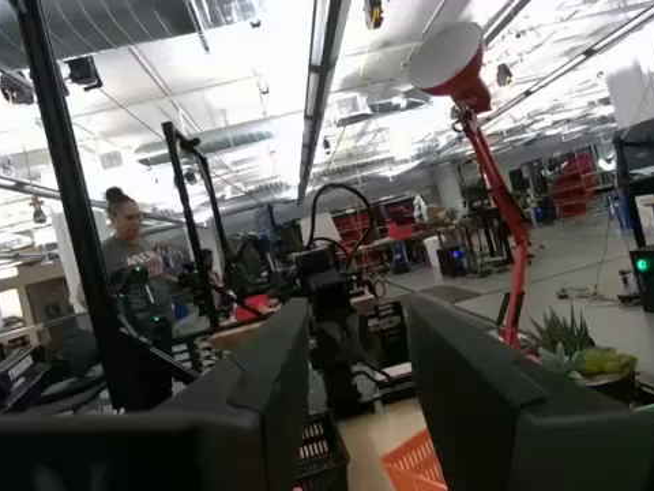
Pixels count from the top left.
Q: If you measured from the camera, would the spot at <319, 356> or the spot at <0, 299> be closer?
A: the spot at <319, 356>
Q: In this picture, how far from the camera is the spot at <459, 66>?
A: roughly 0.6 metres
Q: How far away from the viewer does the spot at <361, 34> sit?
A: roughly 3.3 metres
